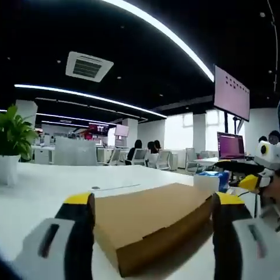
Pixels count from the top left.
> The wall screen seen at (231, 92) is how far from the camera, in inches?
I'd estimate 29.9 in.
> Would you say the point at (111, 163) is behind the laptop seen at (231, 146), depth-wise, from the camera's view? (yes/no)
Yes.
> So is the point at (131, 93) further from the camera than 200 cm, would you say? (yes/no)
Yes.
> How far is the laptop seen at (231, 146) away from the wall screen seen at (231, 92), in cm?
Around 46.0 cm.
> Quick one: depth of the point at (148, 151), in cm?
Somewhere near 339.0 cm.
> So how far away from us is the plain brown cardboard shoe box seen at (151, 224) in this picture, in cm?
About 15.1 cm.
